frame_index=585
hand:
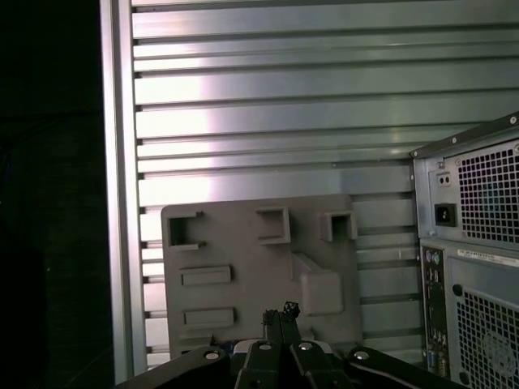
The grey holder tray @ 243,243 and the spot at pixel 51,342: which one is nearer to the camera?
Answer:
the grey holder tray @ 243,243
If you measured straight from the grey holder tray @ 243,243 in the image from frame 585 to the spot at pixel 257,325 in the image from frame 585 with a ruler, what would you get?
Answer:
9.3 cm
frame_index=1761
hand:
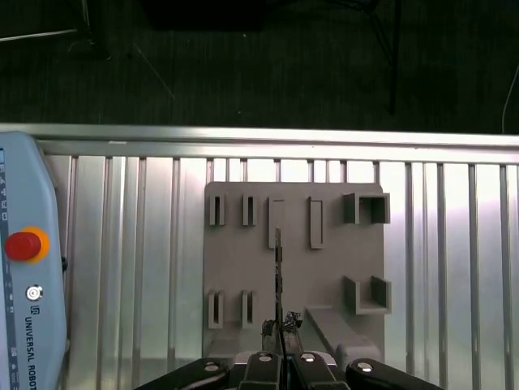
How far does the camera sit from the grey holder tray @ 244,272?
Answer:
36.6 cm
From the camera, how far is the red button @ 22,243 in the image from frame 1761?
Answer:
31.1 cm
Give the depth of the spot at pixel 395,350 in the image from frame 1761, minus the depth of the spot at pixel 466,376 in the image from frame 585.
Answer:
7.8 cm
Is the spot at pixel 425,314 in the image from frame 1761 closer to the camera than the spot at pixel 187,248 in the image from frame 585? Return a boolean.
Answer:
false
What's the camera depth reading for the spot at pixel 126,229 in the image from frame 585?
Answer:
36.7 cm
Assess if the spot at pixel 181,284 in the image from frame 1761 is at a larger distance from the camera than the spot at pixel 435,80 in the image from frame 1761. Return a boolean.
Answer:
false
